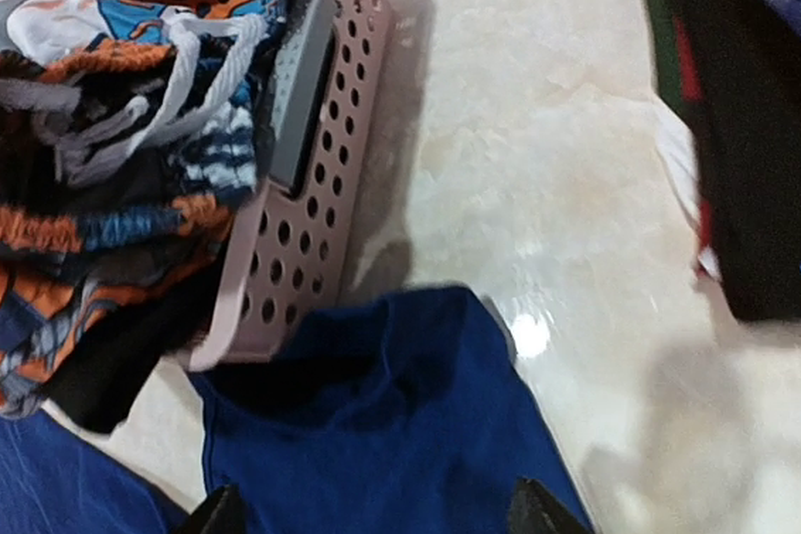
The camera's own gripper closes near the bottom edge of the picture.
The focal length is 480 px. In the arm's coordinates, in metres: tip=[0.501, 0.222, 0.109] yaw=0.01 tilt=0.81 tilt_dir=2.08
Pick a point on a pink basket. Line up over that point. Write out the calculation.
Pink basket: pixel (289, 242)
Where the gripper would land: (487, 451)
Error right in the image ≈ -0.059 m
Error up in the image ≈ 0.081 m
Image right, in the arm's axes = (cos(yaw), sin(yaw)) = (cos(0.01), sin(0.01)) = (1.000, 0.010)
Image up, in the arm's axes = (-sin(yaw), cos(yaw)) = (-0.010, 1.000)
Move = error right · image right + error up · image up = -0.059 · (1.000, 0.010) + 0.081 · (-0.010, 1.000) = (-0.060, 0.080) m
New position = tip + move = (0.501, 0.222) + (-0.060, 0.080) = (0.441, 0.302) m
Distance to move = √((-0.060)² + 0.080²) = 0.100 m
Already lined up (within 0.02 m)? 0.100 ≥ 0.02, so no
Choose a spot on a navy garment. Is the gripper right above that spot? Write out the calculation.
Navy garment: pixel (377, 462)
Where the gripper would land: (487, 451)
Error right in the image ≈ -0.048 m
Error up in the image ≈ -0.006 m
Image right, in the arm's axes = (cos(yaw), sin(yaw)) = (cos(0.01), sin(0.01)) = (1.000, 0.010)
Image up, in the arm's axes = (-sin(yaw), cos(yaw)) = (-0.010, 1.000)
Move = error right · image right + error up · image up = -0.048 · (1.000, 0.010) + (-0.006) · (-0.010, 1.000) = (-0.048, -0.006) m
New position = tip + move = (0.501, 0.222) + (-0.048, -0.006) = (0.453, 0.216) m
Distance to move = √((-0.048)² + (-0.006)²) = 0.048 m
Lined up (within 0.02 m)? 0.048 ≥ 0.02, so no
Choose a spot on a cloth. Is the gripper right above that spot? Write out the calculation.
Cloth: pixel (88, 165)
Where the gripper would land: (487, 451)
Error right in the image ≈ -0.081 m
Error up in the image ≈ 0.090 m
Image right, in the arm's axes = (cos(yaw), sin(yaw)) = (cos(0.01), sin(0.01)) = (1.000, 0.010)
Image up, in the arm's axes = (-sin(yaw), cos(yaw)) = (-0.010, 1.000)
Move = error right · image right + error up · image up = -0.081 · (1.000, 0.010) + 0.090 · (-0.010, 1.000) = (-0.082, 0.089) m
New position = tip + move = (0.501, 0.222) + (-0.082, 0.089) = (0.419, 0.311) m
Distance to move = √((-0.082)² + 0.089²) = 0.121 m
Lined up (within 0.02 m)? 0.121 ≥ 0.02, so no
